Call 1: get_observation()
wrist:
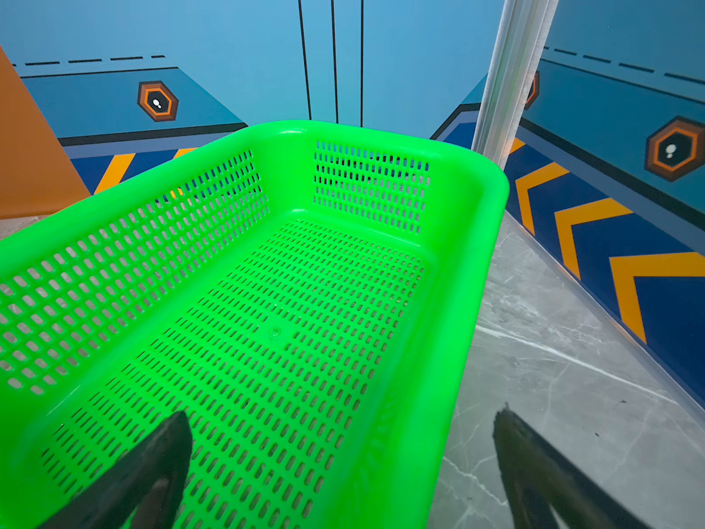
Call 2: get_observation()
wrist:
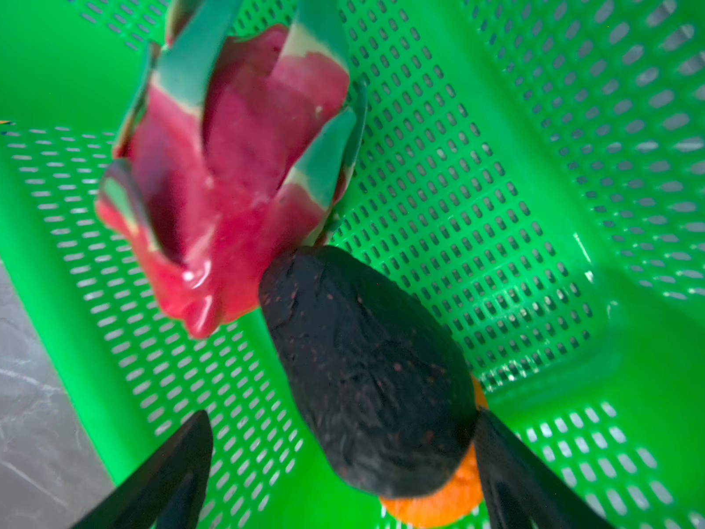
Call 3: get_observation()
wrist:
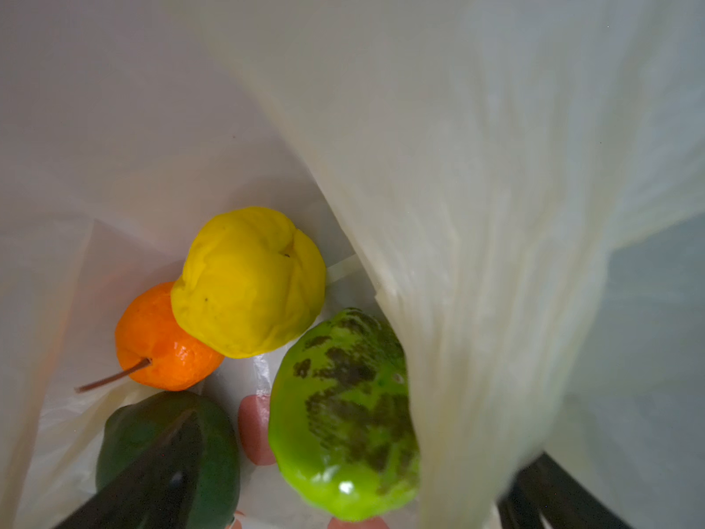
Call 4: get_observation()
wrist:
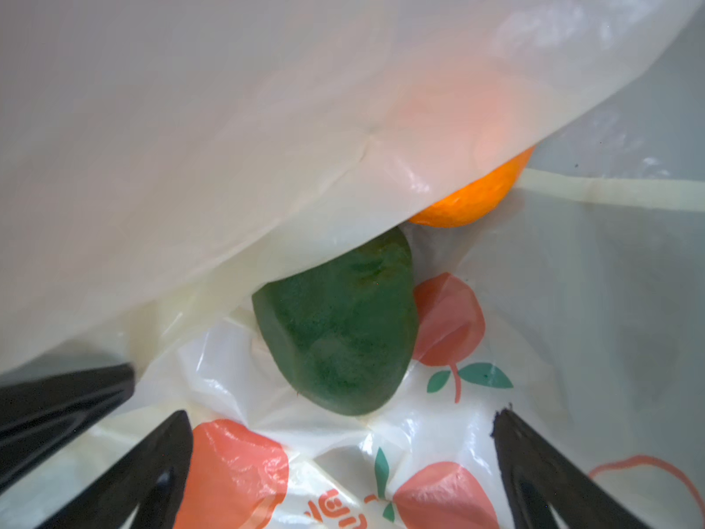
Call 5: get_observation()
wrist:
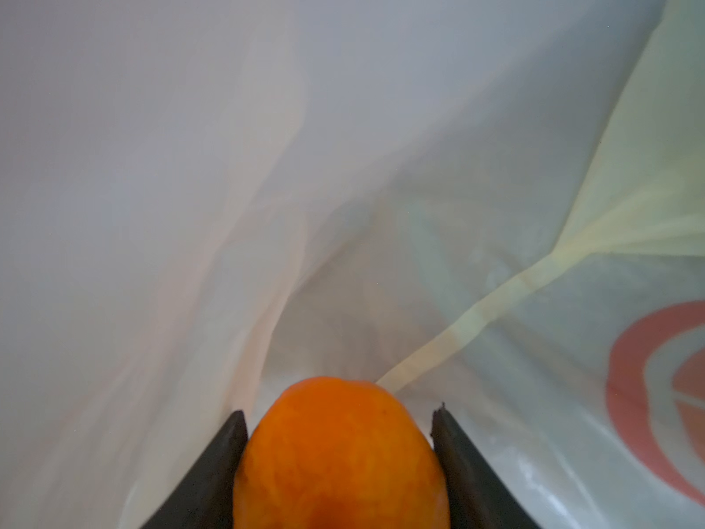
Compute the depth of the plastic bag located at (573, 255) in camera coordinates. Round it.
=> Around 11 cm
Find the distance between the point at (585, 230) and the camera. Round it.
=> Around 11 cm
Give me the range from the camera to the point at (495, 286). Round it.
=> Around 12 cm
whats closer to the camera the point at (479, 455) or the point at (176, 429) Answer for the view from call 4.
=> The point at (176, 429)
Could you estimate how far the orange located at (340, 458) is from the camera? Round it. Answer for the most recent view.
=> Around 7 cm
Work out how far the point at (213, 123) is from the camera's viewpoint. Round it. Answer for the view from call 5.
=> Around 17 cm
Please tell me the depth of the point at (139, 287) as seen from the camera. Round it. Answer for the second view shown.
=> Around 17 cm
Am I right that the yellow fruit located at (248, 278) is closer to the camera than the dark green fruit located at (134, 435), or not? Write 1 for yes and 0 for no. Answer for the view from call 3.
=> 1
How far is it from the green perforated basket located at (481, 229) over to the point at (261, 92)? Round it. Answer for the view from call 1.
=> Around 33 cm
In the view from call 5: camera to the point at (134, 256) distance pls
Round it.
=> Around 19 cm
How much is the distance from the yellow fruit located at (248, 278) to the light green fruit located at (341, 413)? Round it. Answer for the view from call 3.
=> Around 6 cm
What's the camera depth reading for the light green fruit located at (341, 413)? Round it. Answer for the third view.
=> Around 9 cm
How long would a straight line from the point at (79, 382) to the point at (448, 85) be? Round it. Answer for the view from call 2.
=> Around 23 cm
